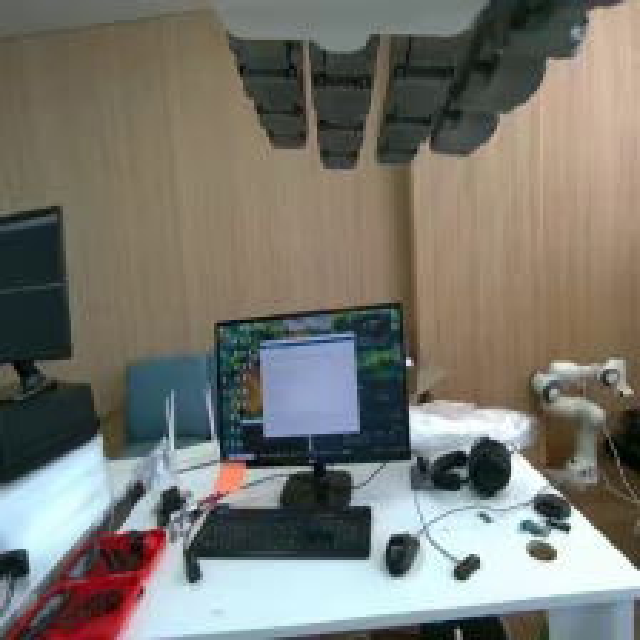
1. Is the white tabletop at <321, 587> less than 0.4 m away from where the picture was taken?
No
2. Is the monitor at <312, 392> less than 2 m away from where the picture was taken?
Yes
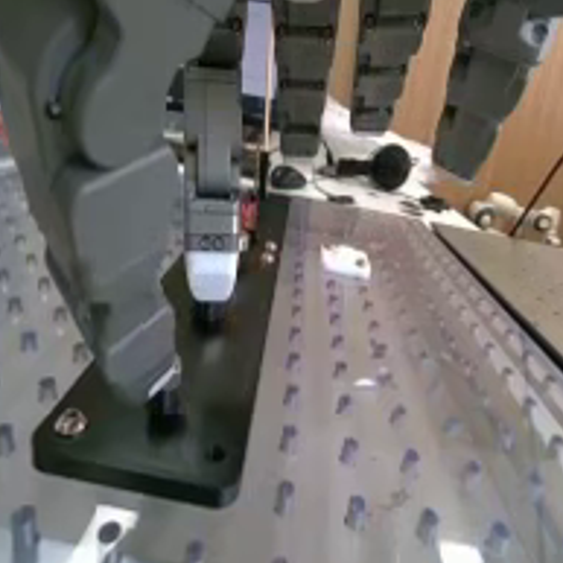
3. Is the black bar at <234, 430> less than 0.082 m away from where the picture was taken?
No
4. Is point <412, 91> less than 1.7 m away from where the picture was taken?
No
